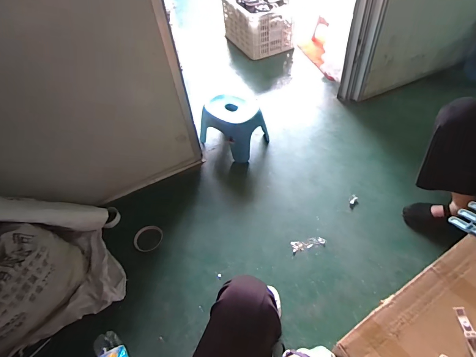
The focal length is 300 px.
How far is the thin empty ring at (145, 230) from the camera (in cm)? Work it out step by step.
Edges: (133, 238), (162, 238)
True size: about 11.3 cm
Size in the image = 162 - 133 = 29 px
Distance = focal length * true size / size in the image = 300 * 11.3 / 29 = 116.9 cm
